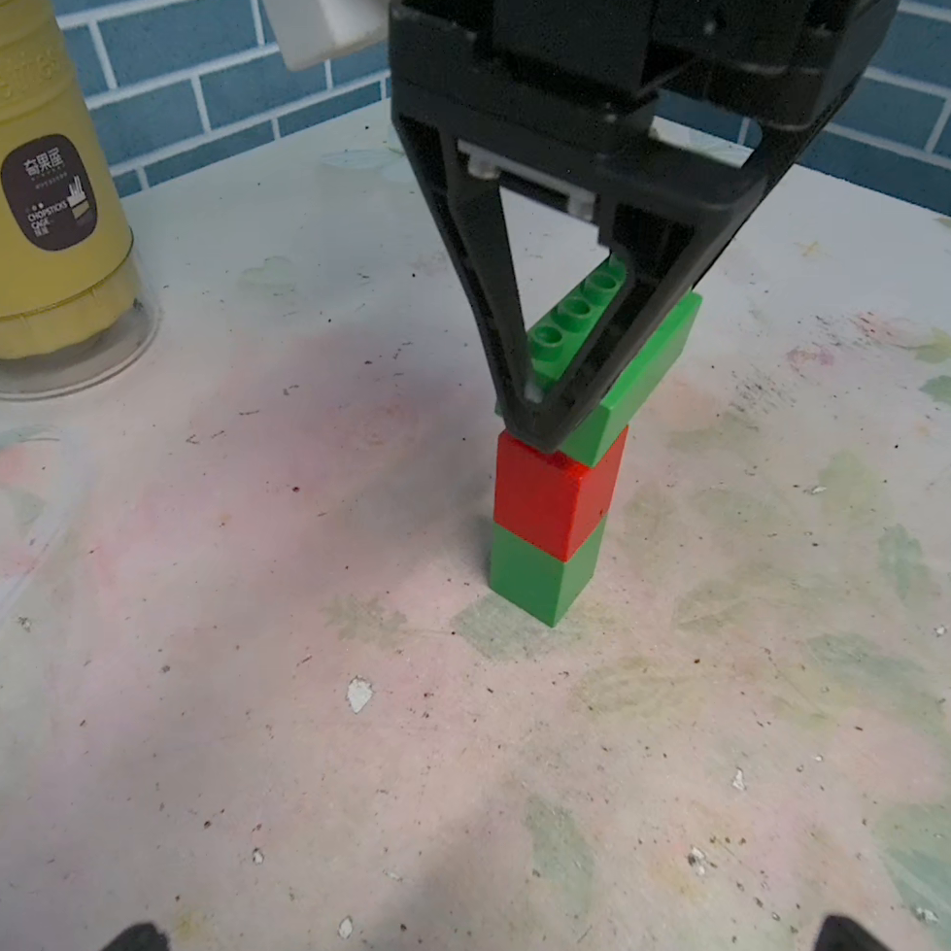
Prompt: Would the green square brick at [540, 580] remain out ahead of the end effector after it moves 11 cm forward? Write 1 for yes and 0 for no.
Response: 1

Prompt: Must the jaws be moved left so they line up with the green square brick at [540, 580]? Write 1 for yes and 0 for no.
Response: 0

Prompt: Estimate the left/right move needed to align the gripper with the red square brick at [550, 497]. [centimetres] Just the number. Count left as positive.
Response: -2.0

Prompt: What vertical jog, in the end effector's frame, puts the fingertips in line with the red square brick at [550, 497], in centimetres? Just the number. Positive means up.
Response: 0.9

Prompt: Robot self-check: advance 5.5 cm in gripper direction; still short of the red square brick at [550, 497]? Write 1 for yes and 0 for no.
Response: 1

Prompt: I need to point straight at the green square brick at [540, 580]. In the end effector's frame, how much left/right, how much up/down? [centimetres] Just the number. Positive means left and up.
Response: -1.9, -2.8

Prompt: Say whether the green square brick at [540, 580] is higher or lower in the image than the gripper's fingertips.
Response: higher

